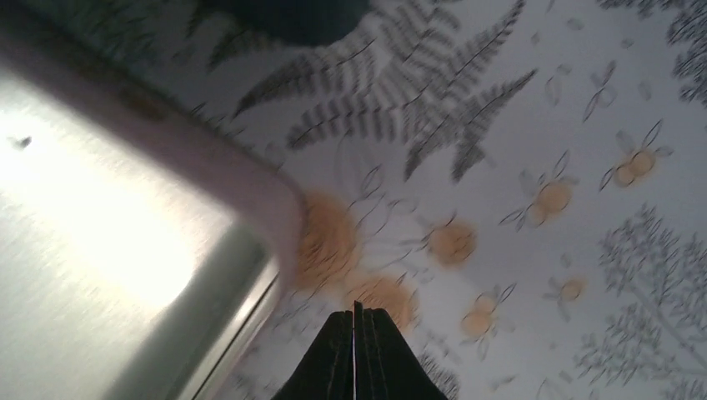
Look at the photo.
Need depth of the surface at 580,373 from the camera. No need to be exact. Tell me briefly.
I'd say 16 cm.
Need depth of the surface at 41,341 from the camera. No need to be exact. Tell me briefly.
I'd say 14 cm.
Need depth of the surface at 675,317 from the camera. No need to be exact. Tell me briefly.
I'd say 16 cm.
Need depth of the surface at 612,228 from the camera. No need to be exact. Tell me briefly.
I'd say 15 cm.
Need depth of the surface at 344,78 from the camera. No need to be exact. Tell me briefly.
I'd say 13 cm.
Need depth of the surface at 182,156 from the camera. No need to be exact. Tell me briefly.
I'd say 13 cm.
